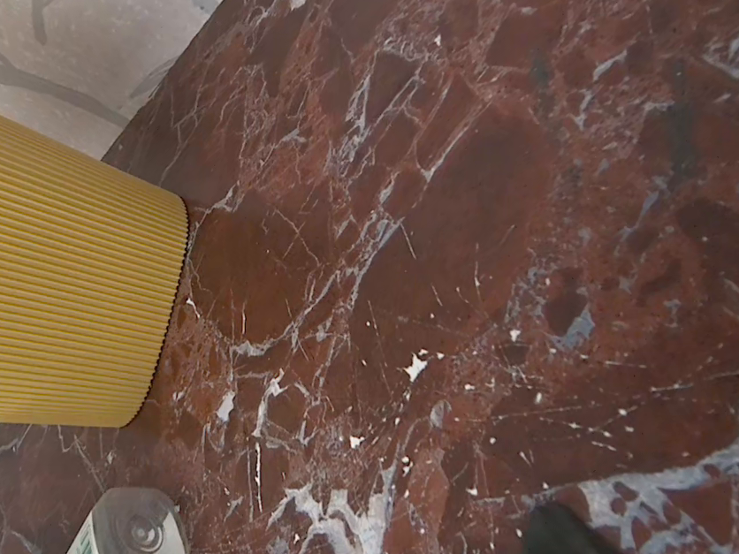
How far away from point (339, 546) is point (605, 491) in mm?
131

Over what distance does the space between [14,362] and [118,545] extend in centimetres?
13.3

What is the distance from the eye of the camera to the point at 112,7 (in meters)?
0.556

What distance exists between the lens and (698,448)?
0.730 ft

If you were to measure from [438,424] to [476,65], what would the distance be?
0.539 ft

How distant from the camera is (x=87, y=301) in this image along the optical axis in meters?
0.417

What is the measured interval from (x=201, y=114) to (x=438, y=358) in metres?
0.339

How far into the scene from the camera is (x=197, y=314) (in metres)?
0.449

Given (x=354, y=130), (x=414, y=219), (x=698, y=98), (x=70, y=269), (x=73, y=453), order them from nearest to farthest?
(x=698, y=98) < (x=414, y=219) < (x=354, y=130) < (x=70, y=269) < (x=73, y=453)

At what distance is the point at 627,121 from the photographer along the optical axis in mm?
256

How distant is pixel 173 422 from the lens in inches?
17.22

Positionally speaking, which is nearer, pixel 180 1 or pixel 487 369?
pixel 487 369

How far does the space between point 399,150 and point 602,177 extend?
0.111 metres

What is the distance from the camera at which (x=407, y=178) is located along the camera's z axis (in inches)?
12.97

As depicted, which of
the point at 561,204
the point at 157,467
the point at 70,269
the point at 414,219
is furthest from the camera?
the point at 157,467

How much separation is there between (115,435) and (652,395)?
41.8cm

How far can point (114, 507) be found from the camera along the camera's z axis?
15.13 inches

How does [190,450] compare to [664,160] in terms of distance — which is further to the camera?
[190,450]

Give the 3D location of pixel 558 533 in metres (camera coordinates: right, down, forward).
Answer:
(0.025, 0.033, 0.097)

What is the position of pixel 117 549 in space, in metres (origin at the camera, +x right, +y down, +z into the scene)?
(-0.156, 0.155, 0.366)

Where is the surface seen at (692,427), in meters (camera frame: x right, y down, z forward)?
(0.098, 0.042, 0.225)

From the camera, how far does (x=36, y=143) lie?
1.315 ft

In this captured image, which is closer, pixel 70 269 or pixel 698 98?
pixel 698 98
